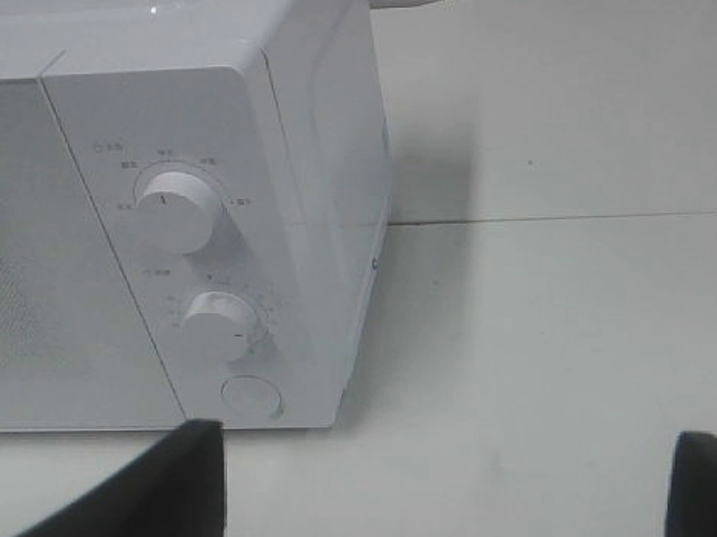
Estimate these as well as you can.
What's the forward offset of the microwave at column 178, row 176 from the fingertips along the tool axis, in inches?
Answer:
10.2 in
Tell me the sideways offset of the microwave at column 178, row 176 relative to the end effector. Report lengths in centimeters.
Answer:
12.5 cm left
